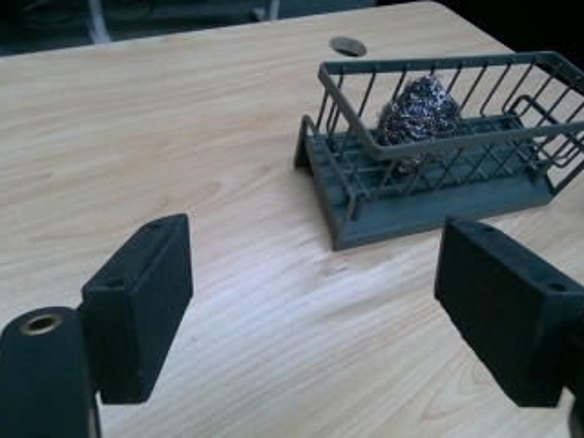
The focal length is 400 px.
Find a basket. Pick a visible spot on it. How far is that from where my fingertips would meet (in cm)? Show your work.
Where the fingertips would meet: at (313, 241), depth ≈ 11.2 cm
Basket: at (493, 168), depth ≈ 35.2 cm
Forward = object depth − fingertip depth = 35.2 − 11.2 = 24.0 cm
Right of the fingertips ≈ 18.5 cm
Down from the fingertips ≈ -5.1 cm
Distance = √(forward² + right² + down²) = √(24.0² + 18.5² + (-5.1)²) = 30.7 cm
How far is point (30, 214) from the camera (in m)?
0.28
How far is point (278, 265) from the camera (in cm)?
29.0
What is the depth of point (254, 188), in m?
0.33
